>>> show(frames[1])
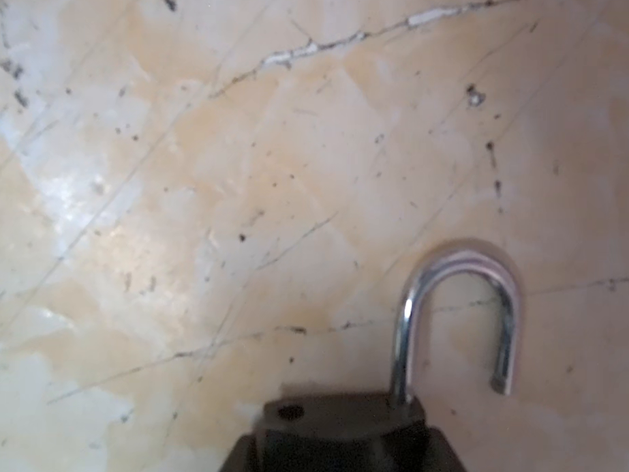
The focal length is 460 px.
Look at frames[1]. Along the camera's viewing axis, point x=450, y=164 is 89 millimetres out.
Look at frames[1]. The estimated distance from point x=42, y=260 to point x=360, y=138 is 67 millimetres.
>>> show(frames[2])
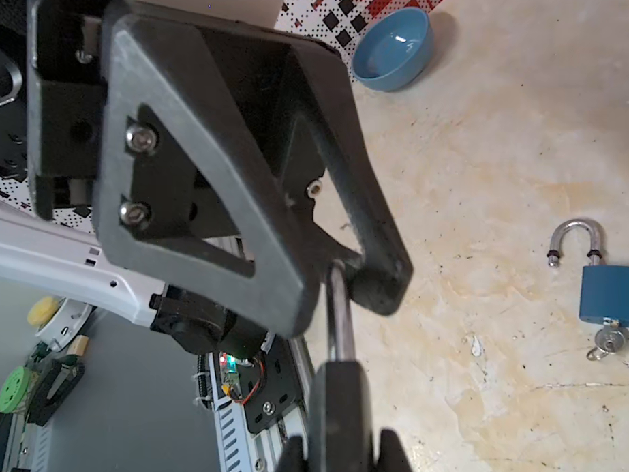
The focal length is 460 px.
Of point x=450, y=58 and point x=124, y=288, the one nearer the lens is point x=124, y=288.
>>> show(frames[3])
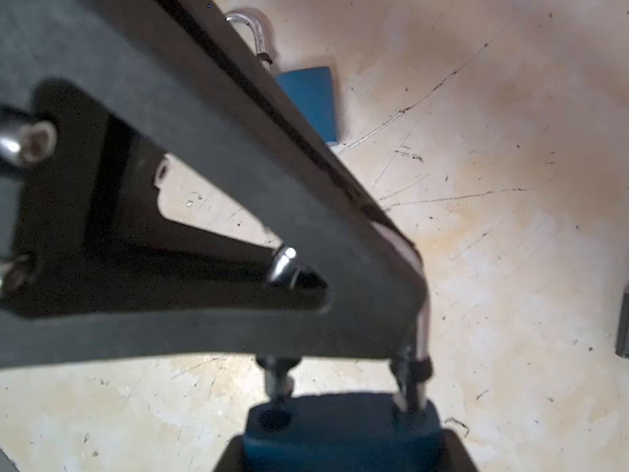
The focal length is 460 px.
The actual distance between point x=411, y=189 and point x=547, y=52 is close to 96 millimetres.
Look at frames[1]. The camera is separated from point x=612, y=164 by 89 millimetres.
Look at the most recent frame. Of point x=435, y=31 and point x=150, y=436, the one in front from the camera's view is point x=435, y=31.
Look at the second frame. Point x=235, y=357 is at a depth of 515 millimetres.
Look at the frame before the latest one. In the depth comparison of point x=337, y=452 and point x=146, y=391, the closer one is point x=337, y=452.
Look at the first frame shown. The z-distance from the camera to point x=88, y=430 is 101 millimetres.
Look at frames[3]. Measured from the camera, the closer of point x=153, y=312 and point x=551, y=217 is point x=153, y=312.
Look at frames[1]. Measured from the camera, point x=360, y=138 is 88 millimetres away.
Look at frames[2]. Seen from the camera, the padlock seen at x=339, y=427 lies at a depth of 86 millimetres.
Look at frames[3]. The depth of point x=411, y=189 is 243 millimetres.
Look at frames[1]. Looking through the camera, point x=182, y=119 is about 87 millimetres away.
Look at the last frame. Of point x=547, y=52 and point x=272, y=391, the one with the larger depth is point x=547, y=52.
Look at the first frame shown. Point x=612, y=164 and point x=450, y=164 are 33 millimetres apart.
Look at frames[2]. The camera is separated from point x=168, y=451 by 570 millimetres.
